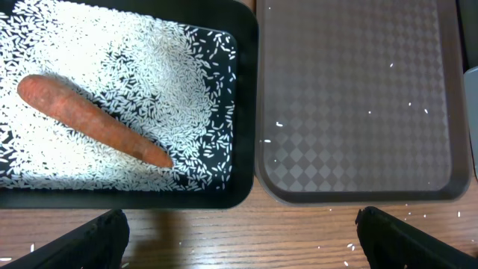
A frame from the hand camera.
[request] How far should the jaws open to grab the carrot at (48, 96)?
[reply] approximately 23 millimeters
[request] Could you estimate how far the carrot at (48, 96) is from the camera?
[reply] approximately 181 millimeters
